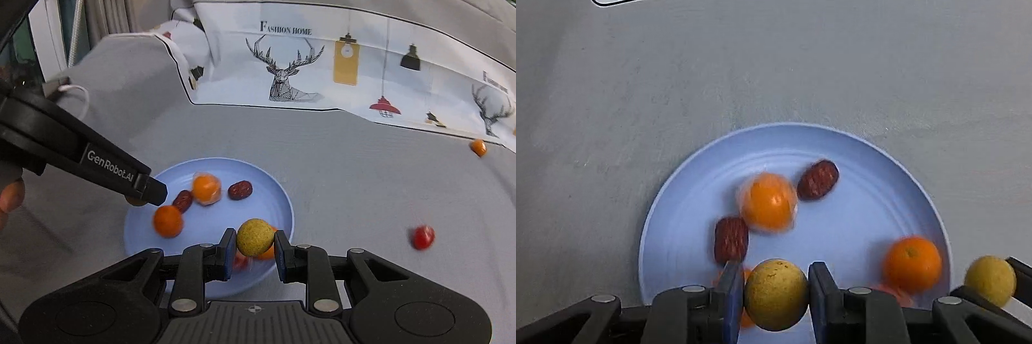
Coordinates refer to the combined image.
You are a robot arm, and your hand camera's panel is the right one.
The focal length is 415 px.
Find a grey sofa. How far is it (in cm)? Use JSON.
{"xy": [846, 67], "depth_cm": 36.0}
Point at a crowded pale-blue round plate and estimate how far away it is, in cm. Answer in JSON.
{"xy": [874, 167], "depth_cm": 28.9}
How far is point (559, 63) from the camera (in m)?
0.299
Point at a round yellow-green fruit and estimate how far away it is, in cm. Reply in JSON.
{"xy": [774, 294], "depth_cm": 12.6}
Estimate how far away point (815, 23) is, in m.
0.387
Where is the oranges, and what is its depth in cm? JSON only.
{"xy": [912, 264], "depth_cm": 24.1}
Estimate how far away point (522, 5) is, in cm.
24.3
